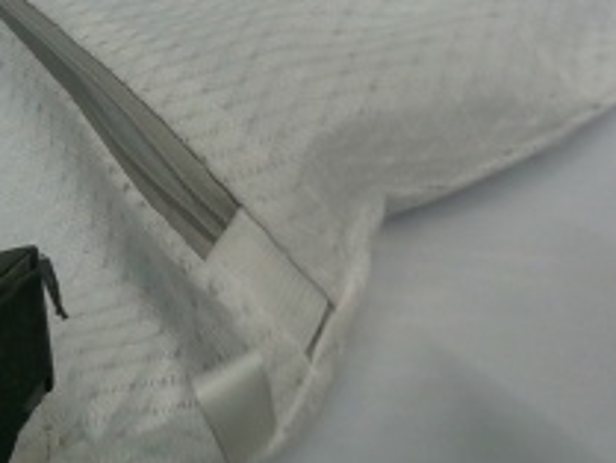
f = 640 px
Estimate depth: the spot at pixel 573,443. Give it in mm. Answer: approx. 129 mm
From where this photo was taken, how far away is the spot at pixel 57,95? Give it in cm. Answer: approx. 16.1 cm
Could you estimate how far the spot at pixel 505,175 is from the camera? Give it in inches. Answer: approx. 6.3 in
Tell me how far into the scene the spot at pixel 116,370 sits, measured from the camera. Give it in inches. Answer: approx. 4.6 in
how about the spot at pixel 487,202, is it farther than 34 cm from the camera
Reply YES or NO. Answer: NO
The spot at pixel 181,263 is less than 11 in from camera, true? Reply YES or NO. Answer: YES
